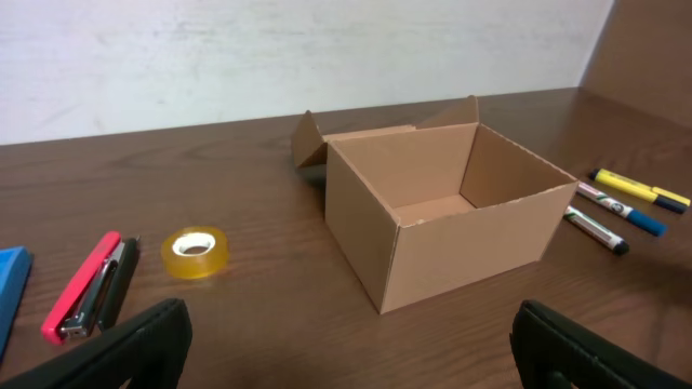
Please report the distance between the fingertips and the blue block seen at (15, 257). Around 339 millimetres to the blue block seen at (15, 257).
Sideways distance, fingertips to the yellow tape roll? Best guess: 141 millimetres to the left.
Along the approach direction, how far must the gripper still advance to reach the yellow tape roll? 178 millimetres along the approach axis.
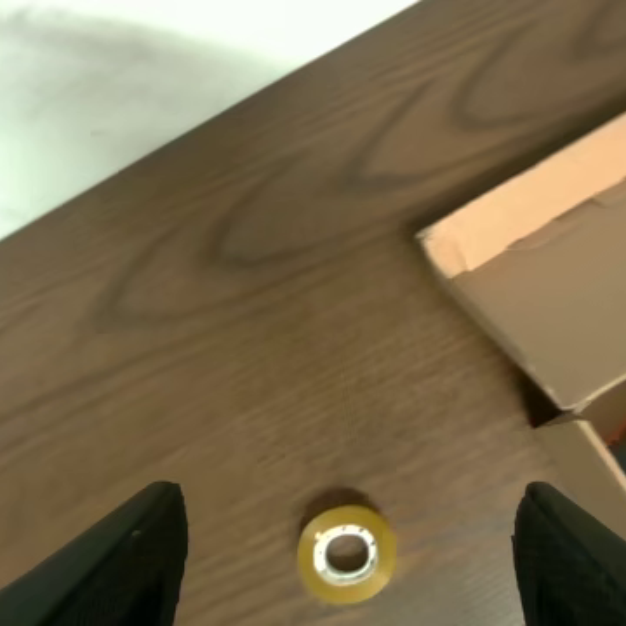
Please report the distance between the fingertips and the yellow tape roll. Around 256 millimetres to the yellow tape roll.
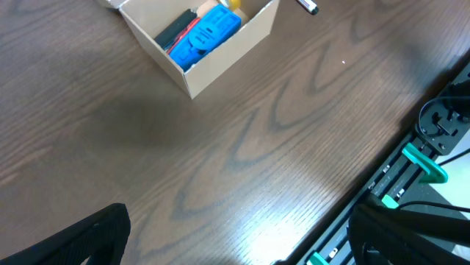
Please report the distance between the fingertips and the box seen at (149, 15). Around 383 millimetres to the box.
